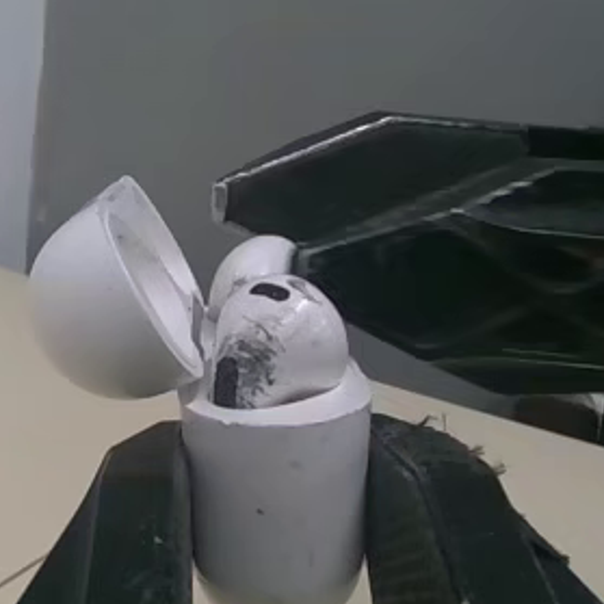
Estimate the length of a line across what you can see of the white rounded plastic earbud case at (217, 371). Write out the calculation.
True span ≈ 4.7 cm
Endpoints: (100, 195), (356, 579)
Span in pixels = √((356 − 100)² + (579 − 195)²) = 462 px
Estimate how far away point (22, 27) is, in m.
0.809
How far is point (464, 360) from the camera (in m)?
0.097
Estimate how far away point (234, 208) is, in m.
0.106
